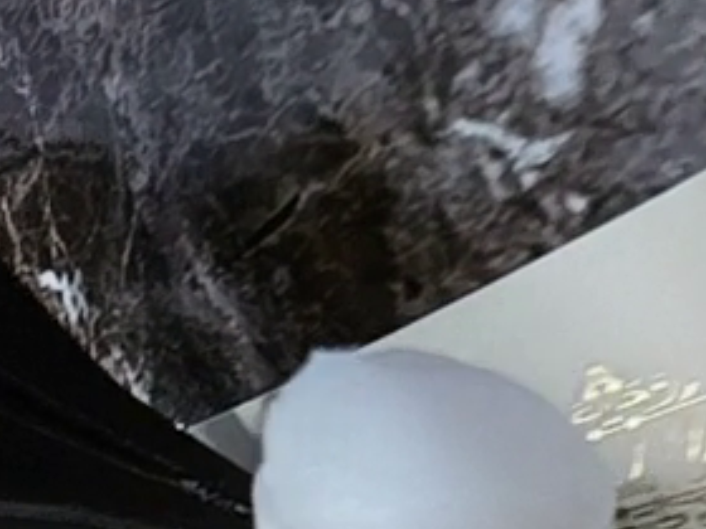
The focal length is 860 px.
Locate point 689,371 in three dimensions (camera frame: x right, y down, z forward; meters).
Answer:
(0.036, 0.012, 0.087)

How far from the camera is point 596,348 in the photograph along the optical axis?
96 millimetres

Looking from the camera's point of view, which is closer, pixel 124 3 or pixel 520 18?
pixel 520 18

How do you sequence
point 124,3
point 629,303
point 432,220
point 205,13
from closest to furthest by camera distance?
1. point 629,303
2. point 432,220
3. point 205,13
4. point 124,3

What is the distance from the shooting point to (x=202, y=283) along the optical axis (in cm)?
15.9

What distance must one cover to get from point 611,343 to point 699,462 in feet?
0.06

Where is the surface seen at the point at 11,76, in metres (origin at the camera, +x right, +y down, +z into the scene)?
(-0.101, -0.052, 0.237)

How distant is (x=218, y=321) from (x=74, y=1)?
0.327 ft

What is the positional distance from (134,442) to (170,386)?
51mm

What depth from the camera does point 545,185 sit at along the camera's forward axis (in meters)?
0.10

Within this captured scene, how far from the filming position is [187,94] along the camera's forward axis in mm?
161

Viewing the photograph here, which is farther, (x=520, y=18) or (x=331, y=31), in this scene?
(x=331, y=31)

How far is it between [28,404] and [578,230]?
76mm

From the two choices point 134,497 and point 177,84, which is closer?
point 134,497

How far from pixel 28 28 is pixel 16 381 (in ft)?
0.48

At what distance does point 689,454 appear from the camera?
0.09 m

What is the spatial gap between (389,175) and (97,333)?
10.1 cm

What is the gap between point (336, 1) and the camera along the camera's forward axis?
0.13 metres

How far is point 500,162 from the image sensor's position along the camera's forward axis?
0.352 feet

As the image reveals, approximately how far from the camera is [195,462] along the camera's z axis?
0.407ft

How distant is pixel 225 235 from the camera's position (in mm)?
153

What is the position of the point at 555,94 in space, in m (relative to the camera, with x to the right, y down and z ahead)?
(0.024, -0.020, 0.100)

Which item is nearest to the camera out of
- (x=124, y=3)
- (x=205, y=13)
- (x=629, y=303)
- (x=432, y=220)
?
(x=629, y=303)
